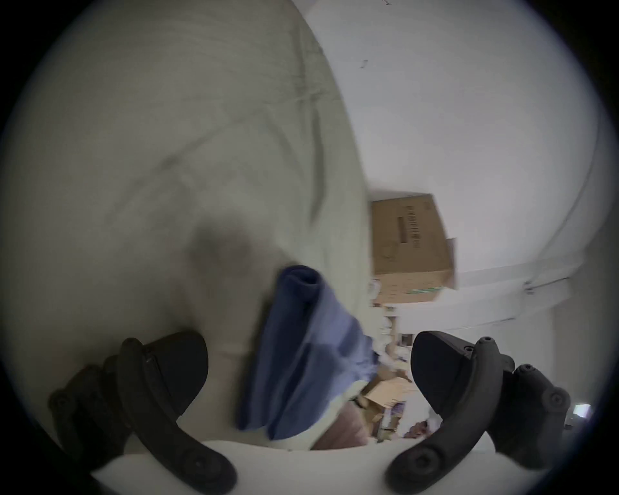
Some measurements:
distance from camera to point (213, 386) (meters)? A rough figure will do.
0.07 meters.
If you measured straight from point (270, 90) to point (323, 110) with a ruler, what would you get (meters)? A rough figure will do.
0.19 meters.
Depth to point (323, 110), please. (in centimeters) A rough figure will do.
28 centimeters.
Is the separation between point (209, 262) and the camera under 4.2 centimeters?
No.
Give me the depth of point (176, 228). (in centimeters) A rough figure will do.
7 centimeters.
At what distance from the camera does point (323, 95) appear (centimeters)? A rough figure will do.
30 centimeters.
